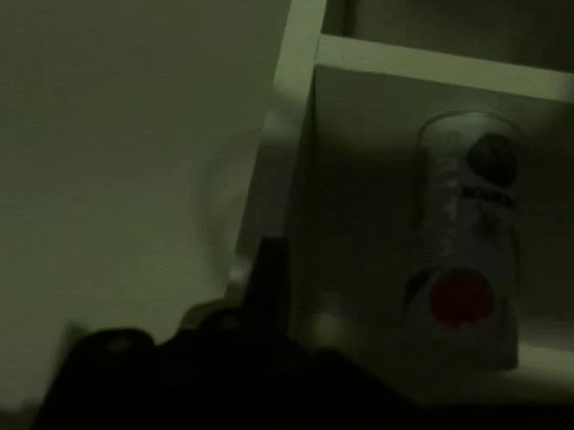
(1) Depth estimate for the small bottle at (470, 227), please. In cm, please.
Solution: Around 22.2 cm.
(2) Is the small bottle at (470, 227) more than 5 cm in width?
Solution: No.
